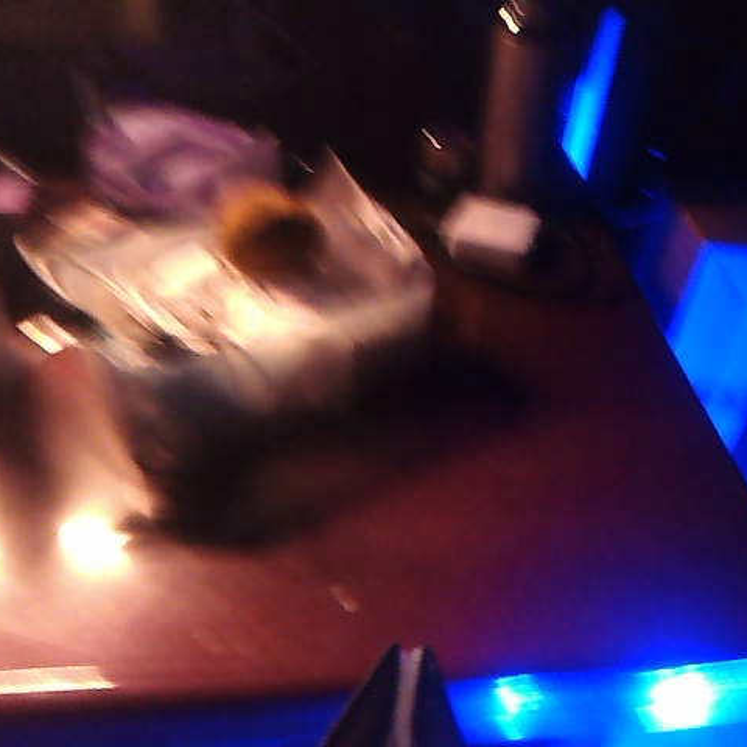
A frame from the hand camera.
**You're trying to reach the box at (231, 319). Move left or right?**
Left, I think.

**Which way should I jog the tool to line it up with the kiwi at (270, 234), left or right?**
Left, I think.

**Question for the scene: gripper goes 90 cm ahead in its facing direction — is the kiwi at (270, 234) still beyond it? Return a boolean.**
False

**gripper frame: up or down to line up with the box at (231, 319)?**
In the gripper's frame, pointing straight at the box at (231, 319) requires the gripper to move down.

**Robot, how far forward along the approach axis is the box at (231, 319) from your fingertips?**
Still 36.3 cm.

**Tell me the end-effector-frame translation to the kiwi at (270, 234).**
Go 13.3 cm to the left, 6.7 cm down and 39.4 cm forward.

